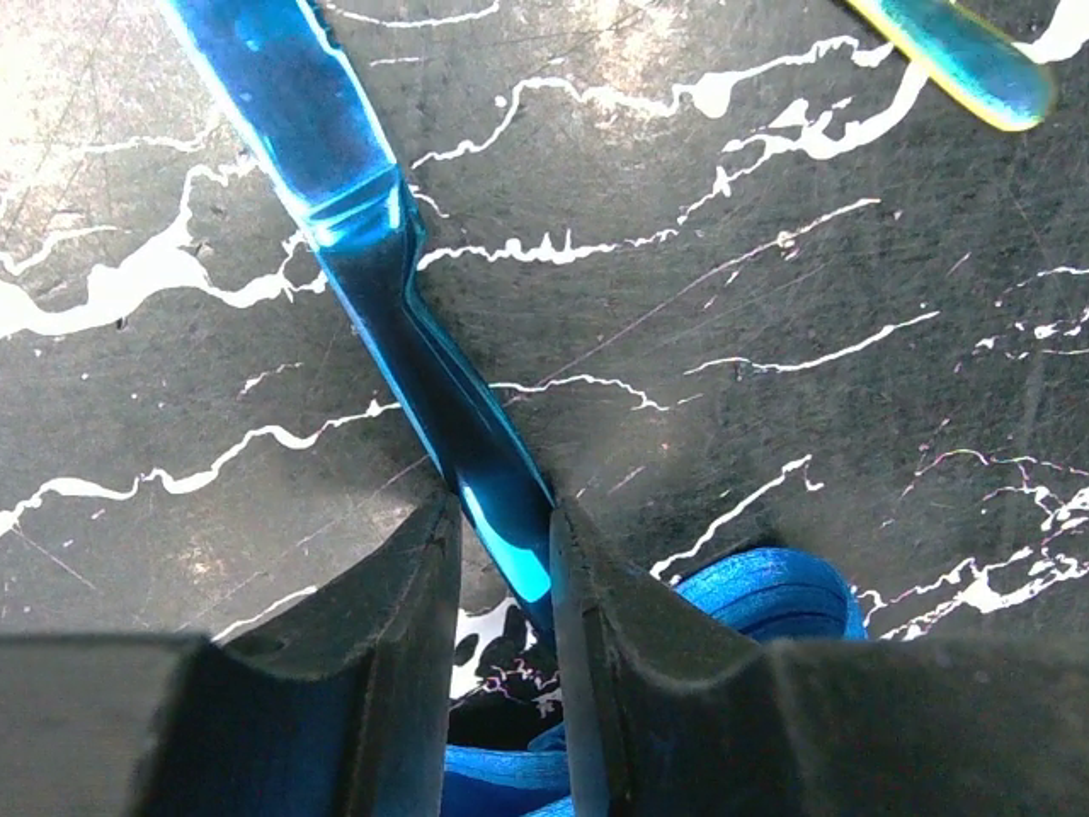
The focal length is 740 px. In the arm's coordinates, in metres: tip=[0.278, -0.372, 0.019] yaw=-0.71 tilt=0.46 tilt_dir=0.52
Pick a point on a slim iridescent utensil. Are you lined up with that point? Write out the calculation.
Slim iridescent utensil: pixel (945, 38)
Where the gripper would land: (502, 501)
Error right in the image: about 0.078 m
Error up in the image: about 0.086 m
Image right, in the arm's axes = (cos(yaw), sin(yaw)) = (cos(-0.71), sin(-0.71)) = (0.758, -0.652)
Image up, in the arm's axes = (-sin(yaw), cos(yaw)) = (0.652, 0.758)
Move = error right * image right + error up * image up = 0.078 * (0.758, -0.652) + 0.086 * (0.652, 0.758) = (0.115, 0.014) m
Target = tip + move = (0.278, -0.372) + (0.115, 0.014) = (0.393, -0.358) m
Distance to move = sqrt(0.115^2 + 0.014^2) = 0.116 m
Lined up (within 0.02 m)? 0.116 >= 0.02, so no
